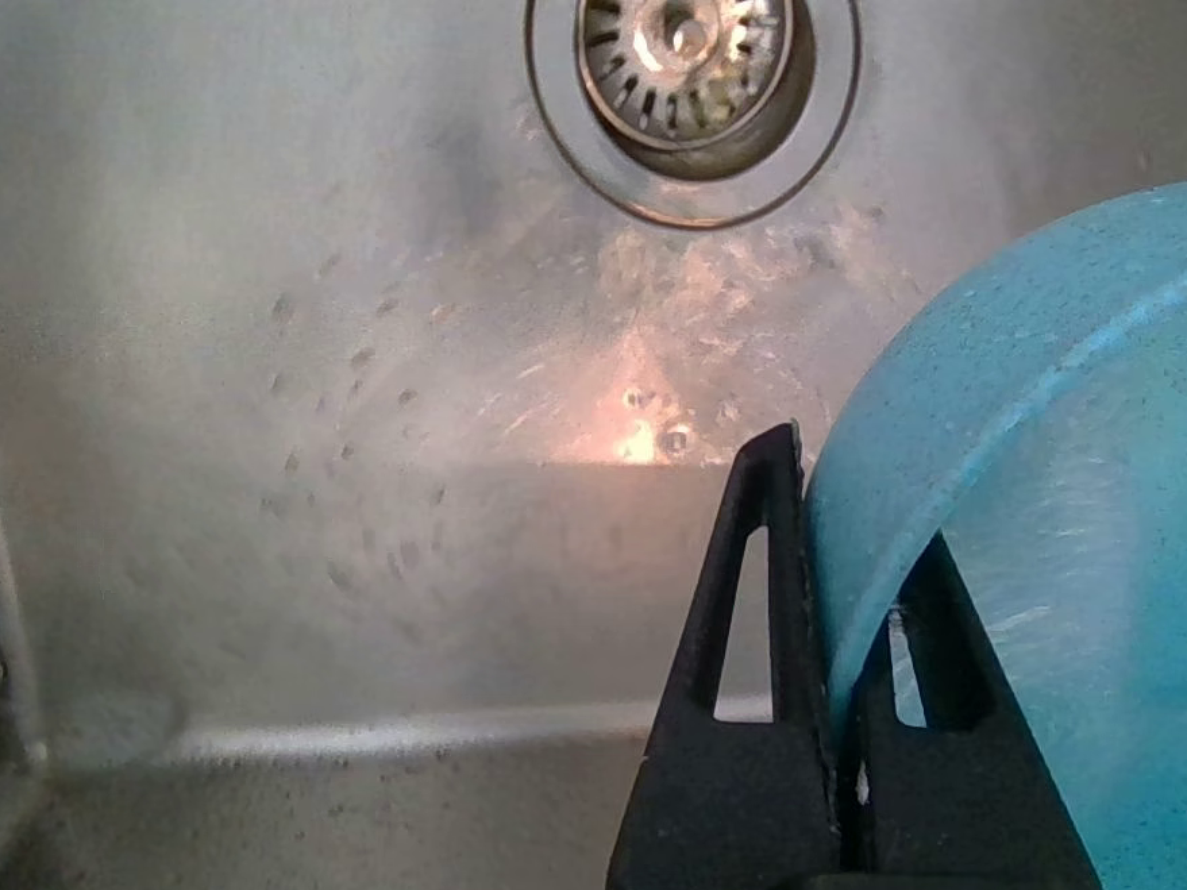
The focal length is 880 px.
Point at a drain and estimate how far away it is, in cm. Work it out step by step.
Location: (694, 123)
Endpoints: (543, 113), (846, 113)
Apparent size = 846 - 543 = 303 px
True size ≈ 11.5 cm
Distance from the camera = focal length × true size / apparent size = 880 × 11.5 / 303 = 33.4 cm
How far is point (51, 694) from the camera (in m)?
0.319
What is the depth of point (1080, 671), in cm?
17.7
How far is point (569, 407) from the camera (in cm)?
34.3
